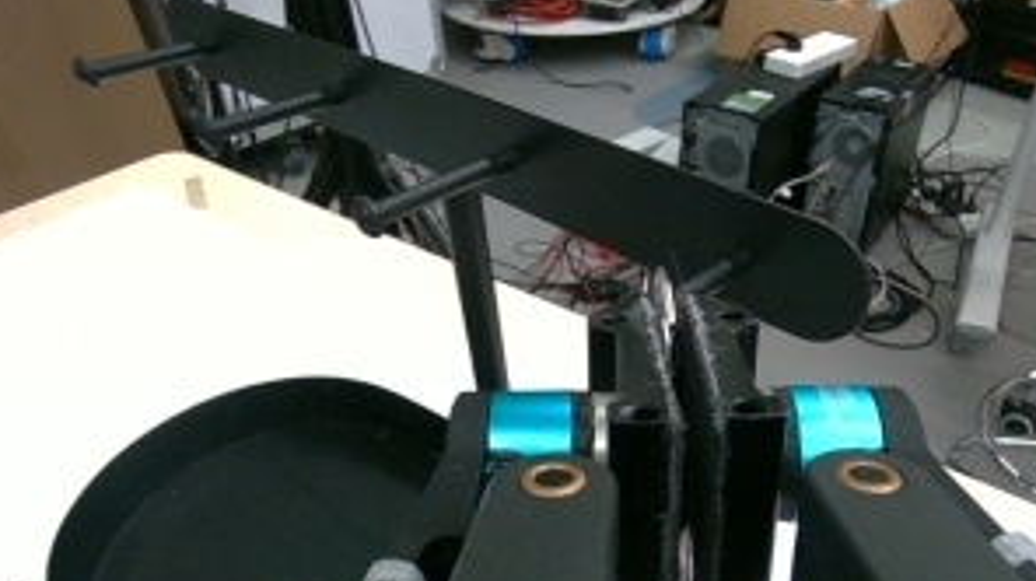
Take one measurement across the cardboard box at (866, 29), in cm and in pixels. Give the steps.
Physical span ≈ 71.6 cm
Opposite edges: (722, 29), (964, 29)
Span in pixels = 964 − 722 = 242 px
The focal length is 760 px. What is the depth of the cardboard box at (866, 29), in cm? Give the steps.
Distance = focal length × physical span / span in pixels = 760 × 71.6 / 242 = 224.9 cm
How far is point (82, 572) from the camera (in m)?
0.298
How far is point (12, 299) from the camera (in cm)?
46.5
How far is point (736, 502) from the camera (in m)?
0.090
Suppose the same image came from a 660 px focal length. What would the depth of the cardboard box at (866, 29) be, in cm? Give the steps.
Distance = focal length × physical span / span in pixels = 660 × 71.6 / 242 = 195.3 cm
